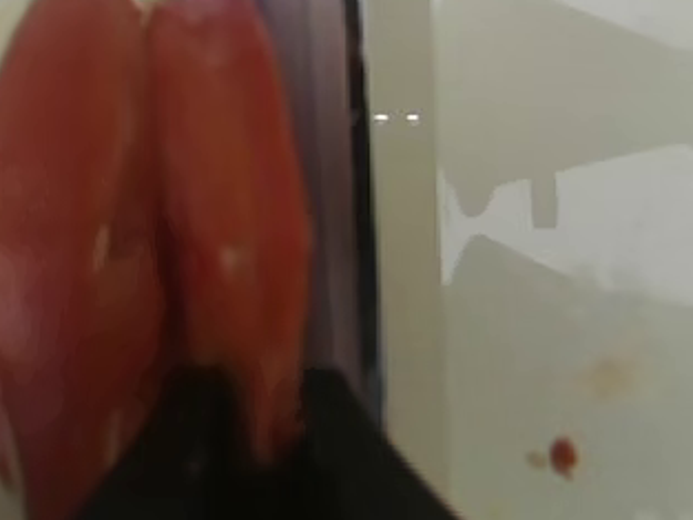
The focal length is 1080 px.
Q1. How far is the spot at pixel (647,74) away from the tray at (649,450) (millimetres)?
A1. 58

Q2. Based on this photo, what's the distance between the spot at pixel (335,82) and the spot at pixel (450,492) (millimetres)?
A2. 68

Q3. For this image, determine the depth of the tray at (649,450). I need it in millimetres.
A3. 169

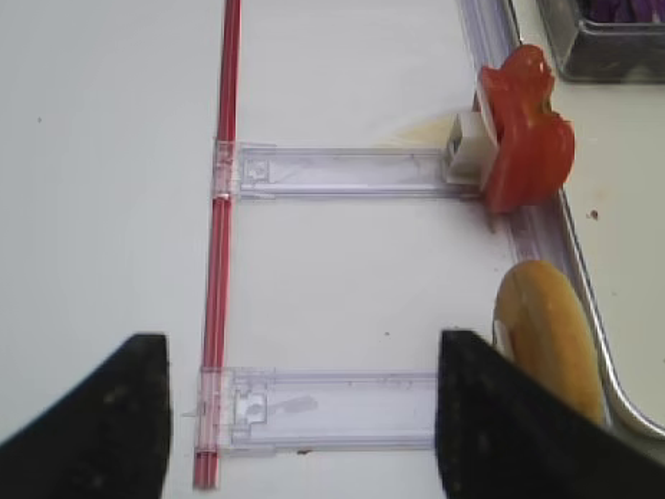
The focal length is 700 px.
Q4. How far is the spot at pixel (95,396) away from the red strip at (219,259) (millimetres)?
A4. 284

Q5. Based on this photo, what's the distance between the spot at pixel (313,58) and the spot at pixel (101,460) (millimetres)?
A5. 401

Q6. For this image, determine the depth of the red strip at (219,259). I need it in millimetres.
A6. 375

